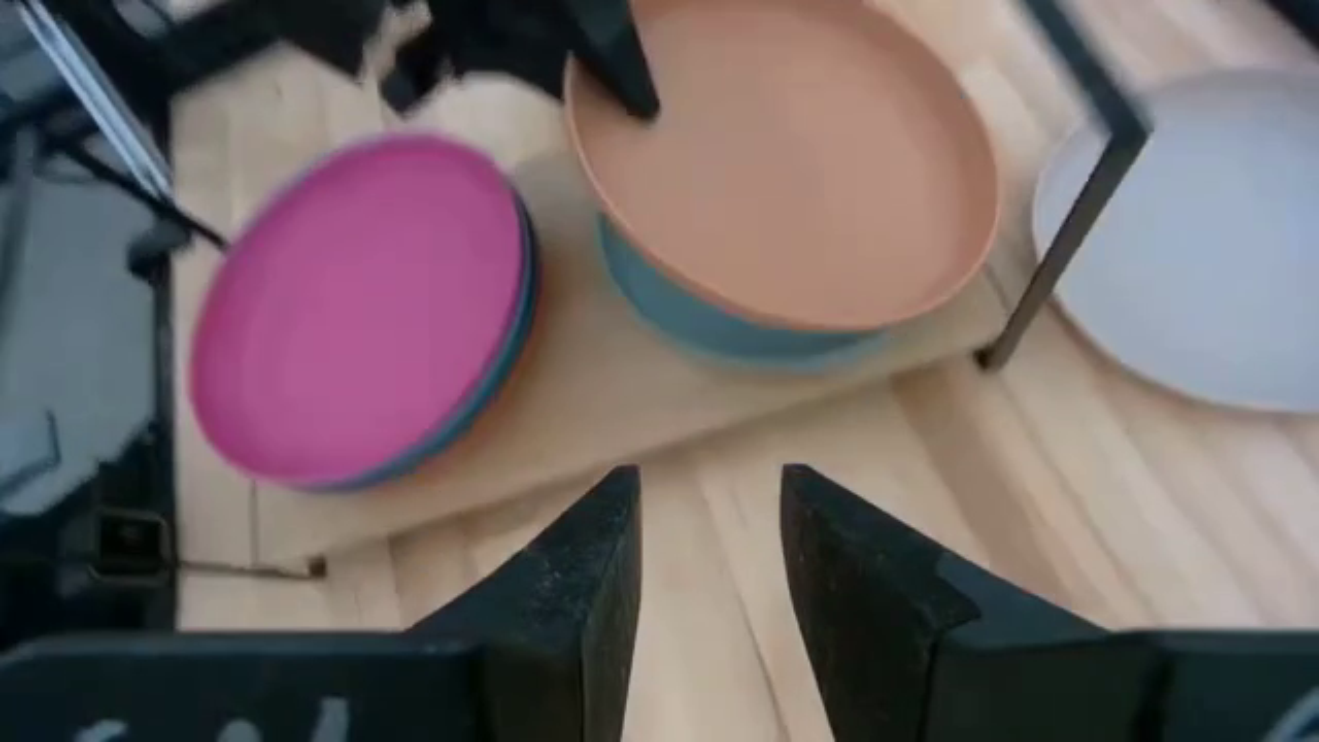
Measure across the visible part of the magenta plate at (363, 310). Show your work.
Physical size: about 19.3 cm
Edge pixels: (231, 465), (497, 169)
Apparent size = sqrt((497 - 231)^2 + (465 - 169)^2) = 398 px
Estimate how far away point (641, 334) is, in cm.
34.7
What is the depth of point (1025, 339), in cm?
34.0
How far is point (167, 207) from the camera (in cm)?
48.3
